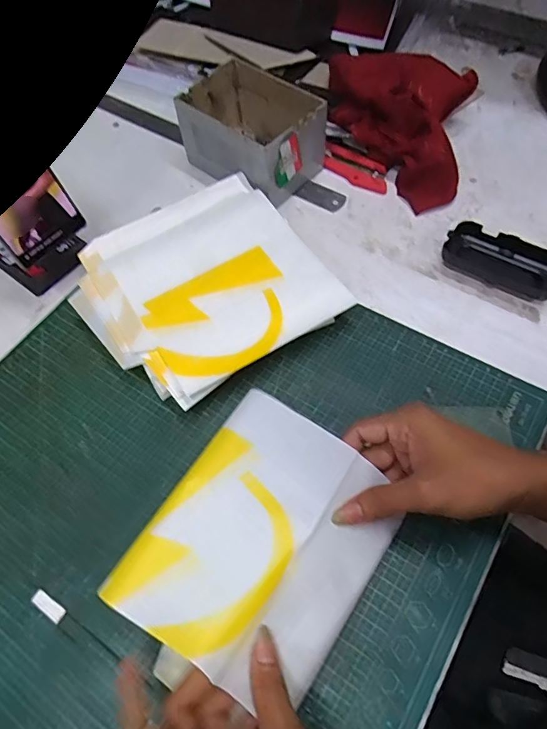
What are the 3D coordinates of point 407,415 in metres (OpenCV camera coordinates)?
(0.095, 0.036, 0.348)

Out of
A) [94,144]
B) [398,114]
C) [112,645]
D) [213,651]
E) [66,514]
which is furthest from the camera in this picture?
[94,144]

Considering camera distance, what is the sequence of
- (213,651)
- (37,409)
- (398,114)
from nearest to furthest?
1. (213,651)
2. (37,409)
3. (398,114)

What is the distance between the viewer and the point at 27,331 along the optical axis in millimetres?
495

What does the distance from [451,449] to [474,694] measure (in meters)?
0.246

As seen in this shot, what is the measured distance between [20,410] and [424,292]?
40.2 cm

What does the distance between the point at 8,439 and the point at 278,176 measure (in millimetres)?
375

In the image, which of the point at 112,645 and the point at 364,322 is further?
the point at 364,322

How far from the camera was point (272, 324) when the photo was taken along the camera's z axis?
0.439 metres

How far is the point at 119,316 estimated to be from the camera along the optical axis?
18.00 inches

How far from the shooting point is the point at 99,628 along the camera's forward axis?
356mm

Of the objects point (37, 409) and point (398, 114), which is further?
point (398, 114)

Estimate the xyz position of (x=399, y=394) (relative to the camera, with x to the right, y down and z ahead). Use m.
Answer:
(0.112, 0.027, 0.433)

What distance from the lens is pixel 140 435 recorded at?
16.84 inches

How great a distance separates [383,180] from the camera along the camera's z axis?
0.574m

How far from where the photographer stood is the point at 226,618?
1.022 feet

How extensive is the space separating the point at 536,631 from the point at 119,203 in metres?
0.614

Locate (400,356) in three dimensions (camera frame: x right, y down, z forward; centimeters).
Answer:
(11.8, -0.8, 45.1)

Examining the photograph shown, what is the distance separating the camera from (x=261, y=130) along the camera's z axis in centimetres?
62.9

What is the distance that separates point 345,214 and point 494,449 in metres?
0.330

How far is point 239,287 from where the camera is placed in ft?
1.523

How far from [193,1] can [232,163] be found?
0.494 meters

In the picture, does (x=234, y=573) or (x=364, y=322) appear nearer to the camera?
(x=234, y=573)
